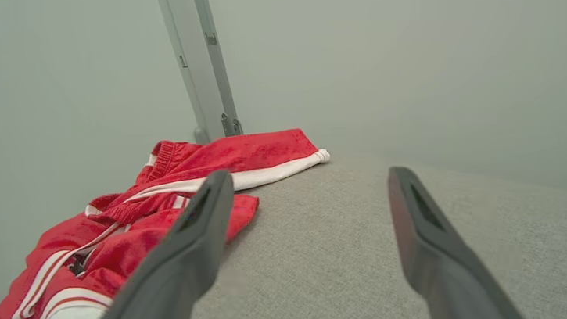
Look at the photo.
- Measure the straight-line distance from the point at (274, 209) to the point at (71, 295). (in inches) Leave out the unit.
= 8.2
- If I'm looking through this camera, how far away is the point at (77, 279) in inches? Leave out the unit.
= 13.1
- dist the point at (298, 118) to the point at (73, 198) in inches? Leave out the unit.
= 23.3
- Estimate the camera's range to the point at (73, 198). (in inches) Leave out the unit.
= 37.5
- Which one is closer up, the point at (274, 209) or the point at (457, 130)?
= point at (274, 209)
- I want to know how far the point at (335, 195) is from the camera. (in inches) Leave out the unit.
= 17.3
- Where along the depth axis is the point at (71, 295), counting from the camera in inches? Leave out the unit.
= 12.4
